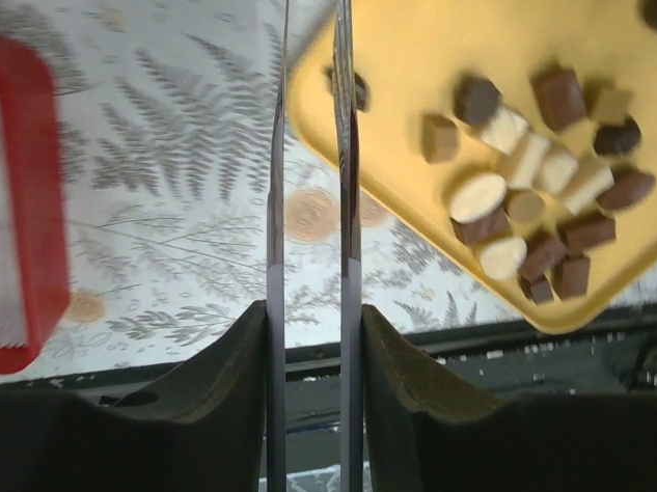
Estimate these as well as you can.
Question: What is the fingertip distance to the chocolate located at (558, 96)?
A. 8.5 in B. 14.4 in
Answer: A

Question: Left of the end effector or right of it, where's the tray located at (427, 42)?
A. left B. right
Answer: B

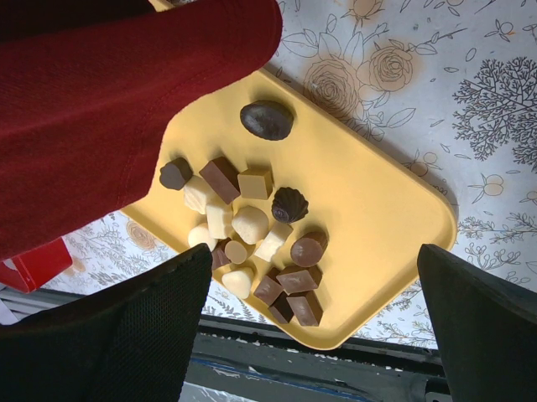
Question: What is the fingertip distance to the chocolate located at (266, 116)?
A. 4.9 in B. 8.5 in
Answer: A

Question: Left of the end effector or right of it, where's the yellow tray located at (382, 213)?
A. right B. left
Answer: A

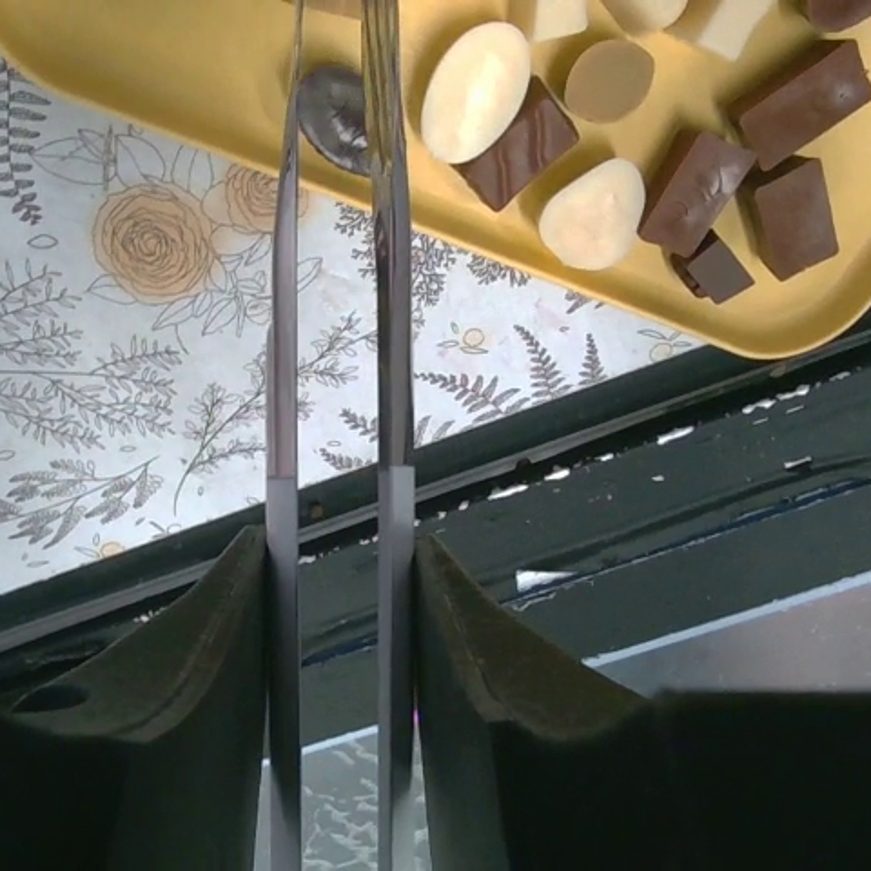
Question: What is the fingertip distance to the chocolate located at (815, 91)?
A. 5.4 in B. 7.9 in C. 11.3 in
Answer: B

Question: Left of the end effector or right of it, where's the yellow tray located at (169, 62)?
A. right B. left
Answer: B

